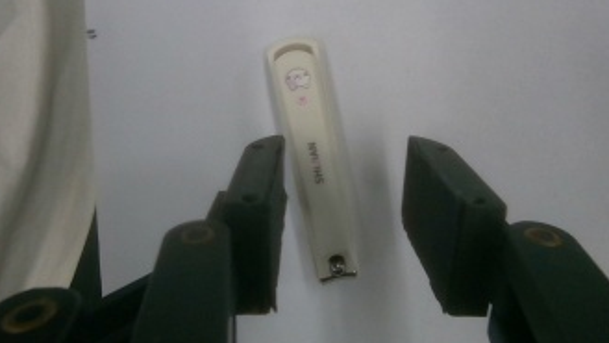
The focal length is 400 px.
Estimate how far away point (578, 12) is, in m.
0.13
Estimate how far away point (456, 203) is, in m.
0.07
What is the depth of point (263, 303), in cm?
7.4
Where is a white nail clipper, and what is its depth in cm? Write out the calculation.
Position in the image: (297, 69)
Edges: (291, 39), (346, 275)
Span in pixels = √((346 − 291)² + (275 − 39)²) = 242 px
Real span ≈ 7.1 cm
Distance = focal length × real span ÷ span in pixels = 400 × 7.1 ÷ 242 = 11.7 cm
